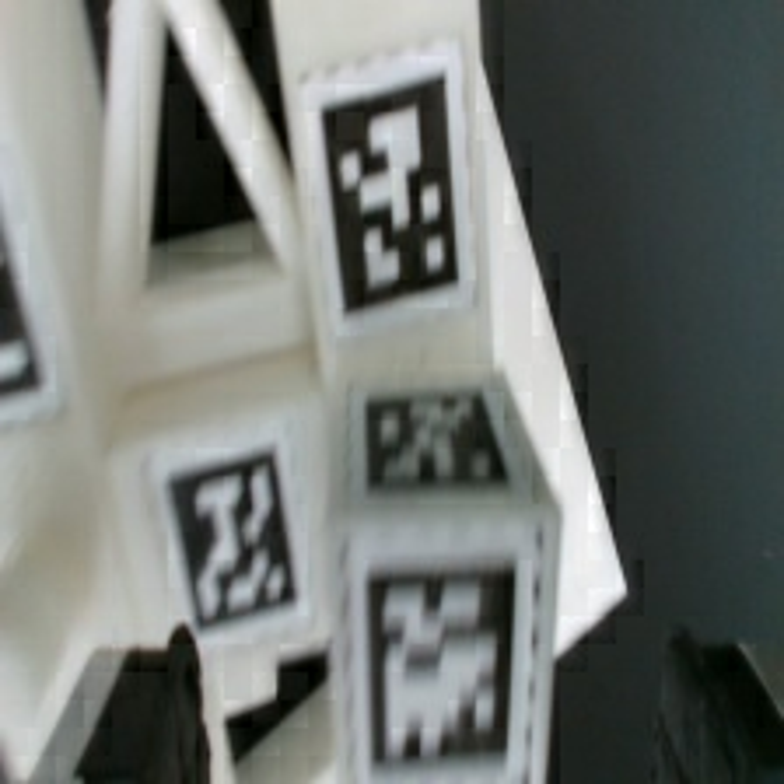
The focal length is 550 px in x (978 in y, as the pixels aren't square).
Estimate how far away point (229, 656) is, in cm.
10.8
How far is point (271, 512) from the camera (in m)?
0.102
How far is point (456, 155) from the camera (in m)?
0.089
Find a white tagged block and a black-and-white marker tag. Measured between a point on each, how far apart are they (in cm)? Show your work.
White tagged block: at (446, 565), depth ≈ 7.2 cm
Black-and-white marker tag: at (386, 134), depth ≈ 8.8 cm
Difference in the image plane ≈ 3.7 cm
Depth difference = 8.8 − 7.2 = 1.6 cm
Total distance = √(difference in the image plane² + depth difference²) = √(3.7² + 1.6²) = 4.0 cm
